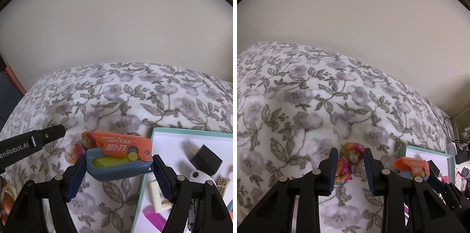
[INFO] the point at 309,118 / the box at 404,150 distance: 8.7 inches
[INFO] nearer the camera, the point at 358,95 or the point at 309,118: The point at 309,118
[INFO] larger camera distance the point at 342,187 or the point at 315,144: The point at 315,144
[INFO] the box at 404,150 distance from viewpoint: 8.7 inches
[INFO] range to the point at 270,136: 6.8 inches
